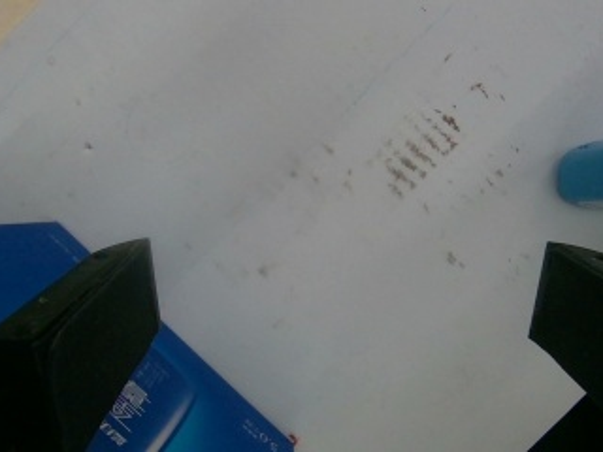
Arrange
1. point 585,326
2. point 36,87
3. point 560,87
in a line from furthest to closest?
point 560,87 > point 36,87 > point 585,326

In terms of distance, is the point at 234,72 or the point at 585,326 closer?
the point at 585,326

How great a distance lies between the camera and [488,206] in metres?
0.314

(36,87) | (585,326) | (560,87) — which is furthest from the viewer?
(560,87)

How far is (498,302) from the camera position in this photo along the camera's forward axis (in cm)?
31.9

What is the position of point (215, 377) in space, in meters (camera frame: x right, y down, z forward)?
(-0.064, 0.113, 0.303)

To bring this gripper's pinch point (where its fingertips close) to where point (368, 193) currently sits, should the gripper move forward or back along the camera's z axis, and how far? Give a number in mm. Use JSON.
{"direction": "forward", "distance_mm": 194}

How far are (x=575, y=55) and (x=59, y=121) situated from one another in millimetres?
388

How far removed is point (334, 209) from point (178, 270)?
12.4 centimetres

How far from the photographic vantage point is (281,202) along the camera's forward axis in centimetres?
30.4

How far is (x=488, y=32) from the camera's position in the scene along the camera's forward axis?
1.000ft

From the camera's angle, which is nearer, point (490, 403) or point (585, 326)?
point (585, 326)

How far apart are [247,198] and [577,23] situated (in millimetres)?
283

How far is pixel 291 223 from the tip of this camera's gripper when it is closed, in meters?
0.193

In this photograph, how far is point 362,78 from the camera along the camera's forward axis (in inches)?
11.87

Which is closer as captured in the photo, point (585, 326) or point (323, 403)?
point (585, 326)

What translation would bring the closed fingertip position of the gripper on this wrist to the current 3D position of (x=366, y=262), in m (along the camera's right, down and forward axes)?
(0.039, 0.020, 0.197)

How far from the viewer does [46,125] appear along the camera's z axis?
0.291 metres

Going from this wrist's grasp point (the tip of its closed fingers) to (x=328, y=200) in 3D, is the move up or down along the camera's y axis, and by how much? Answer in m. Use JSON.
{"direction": "up", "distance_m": 0.026}

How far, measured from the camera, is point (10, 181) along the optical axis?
0.293 m

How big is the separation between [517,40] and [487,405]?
0.285m

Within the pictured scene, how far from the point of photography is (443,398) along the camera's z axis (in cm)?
32.2

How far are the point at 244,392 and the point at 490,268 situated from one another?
213 millimetres

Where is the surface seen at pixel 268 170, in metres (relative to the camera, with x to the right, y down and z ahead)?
(-0.024, -0.041, 0.302)

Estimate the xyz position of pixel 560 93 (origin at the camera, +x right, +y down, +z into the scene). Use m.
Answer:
(0.199, -0.102, 0.311)

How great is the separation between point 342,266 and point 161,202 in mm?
142

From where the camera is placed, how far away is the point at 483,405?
32.5 cm
